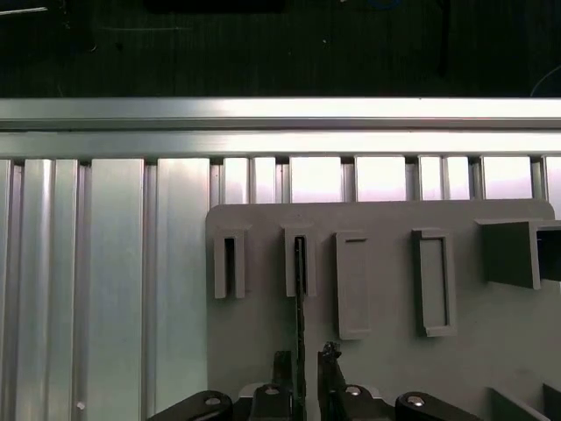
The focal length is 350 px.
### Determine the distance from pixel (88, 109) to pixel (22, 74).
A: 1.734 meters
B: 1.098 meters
B

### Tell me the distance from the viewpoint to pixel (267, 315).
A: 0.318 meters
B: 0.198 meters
B

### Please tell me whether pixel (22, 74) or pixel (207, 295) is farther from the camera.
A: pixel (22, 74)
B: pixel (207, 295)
A

